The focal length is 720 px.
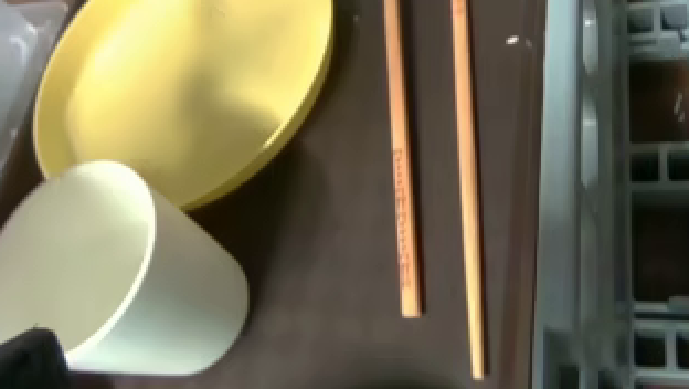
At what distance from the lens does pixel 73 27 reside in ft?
1.417

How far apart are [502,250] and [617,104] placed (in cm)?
7.3

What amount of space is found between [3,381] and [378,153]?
0.251 m

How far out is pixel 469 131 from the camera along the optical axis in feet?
1.016

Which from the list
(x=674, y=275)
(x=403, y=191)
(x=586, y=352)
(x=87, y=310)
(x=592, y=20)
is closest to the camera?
(x=586, y=352)

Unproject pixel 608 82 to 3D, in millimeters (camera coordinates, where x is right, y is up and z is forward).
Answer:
(88, 37, 230)

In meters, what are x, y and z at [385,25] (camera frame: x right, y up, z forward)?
(0.021, 0.086, 0.358)

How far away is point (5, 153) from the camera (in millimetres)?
439

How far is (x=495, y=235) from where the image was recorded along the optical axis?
289 mm

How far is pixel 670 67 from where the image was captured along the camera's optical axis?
278mm

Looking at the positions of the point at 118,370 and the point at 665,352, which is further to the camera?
the point at 118,370

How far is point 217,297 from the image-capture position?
303 millimetres

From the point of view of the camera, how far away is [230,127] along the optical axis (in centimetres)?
37.2

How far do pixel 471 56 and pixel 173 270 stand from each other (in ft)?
0.534

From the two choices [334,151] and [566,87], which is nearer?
[566,87]

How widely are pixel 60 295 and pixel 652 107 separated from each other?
0.243m

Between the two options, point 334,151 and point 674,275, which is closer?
point 674,275

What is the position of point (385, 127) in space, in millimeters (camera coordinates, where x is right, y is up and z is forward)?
(20, 32, 334)

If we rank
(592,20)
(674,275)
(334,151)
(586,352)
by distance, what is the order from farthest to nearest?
1. (334,151)
2. (674,275)
3. (592,20)
4. (586,352)

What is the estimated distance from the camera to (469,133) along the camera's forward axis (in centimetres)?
30.9

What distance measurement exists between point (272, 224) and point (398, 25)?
11.4cm

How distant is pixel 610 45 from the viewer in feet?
0.793

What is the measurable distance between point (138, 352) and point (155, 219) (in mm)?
52
